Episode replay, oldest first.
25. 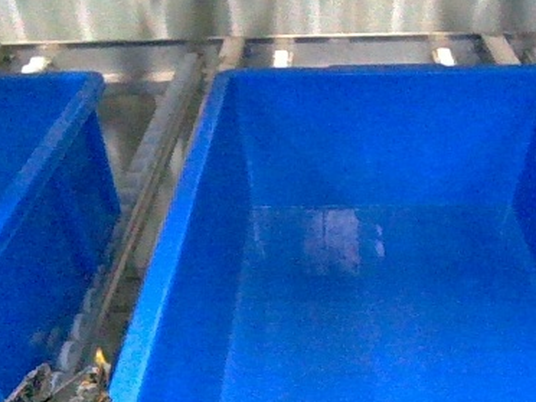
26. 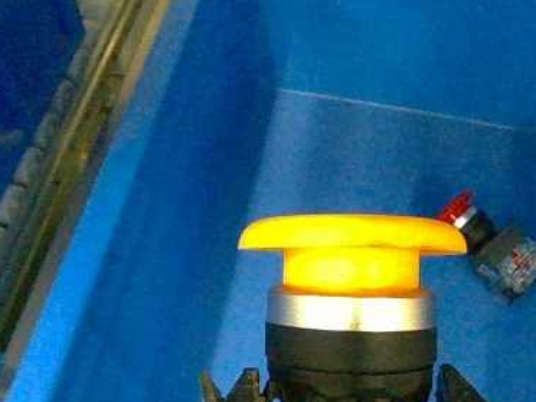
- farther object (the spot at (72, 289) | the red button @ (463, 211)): The red button @ (463, 211).
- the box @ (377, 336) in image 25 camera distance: 541 millimeters.
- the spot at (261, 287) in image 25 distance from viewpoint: 615 millimeters.
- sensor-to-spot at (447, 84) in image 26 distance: 452 millimeters.
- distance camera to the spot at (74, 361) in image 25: 477 millimeters.
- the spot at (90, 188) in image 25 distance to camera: 596 millimeters.
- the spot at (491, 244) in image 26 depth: 387 millimeters.
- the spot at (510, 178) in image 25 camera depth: 675 millimeters.
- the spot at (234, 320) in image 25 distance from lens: 574 millimeters.
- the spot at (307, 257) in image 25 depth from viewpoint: 649 millimeters.
